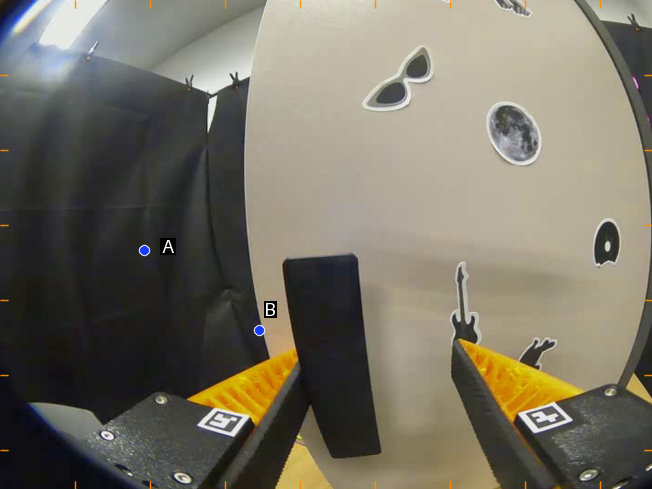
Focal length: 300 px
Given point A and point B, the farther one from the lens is point B.
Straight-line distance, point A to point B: 53 cm.
